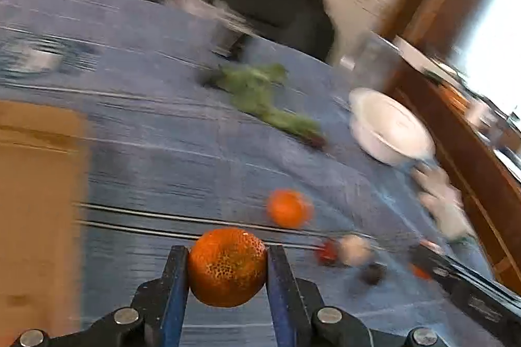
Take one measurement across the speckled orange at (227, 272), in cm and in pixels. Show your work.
Physical span ≈ 3.0 cm
Edge pixels: (227, 227), (227, 307)
Span in pixels = 307 − 227 = 80 px
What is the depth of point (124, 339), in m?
0.066
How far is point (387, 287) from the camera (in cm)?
27.5
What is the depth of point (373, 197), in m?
0.347
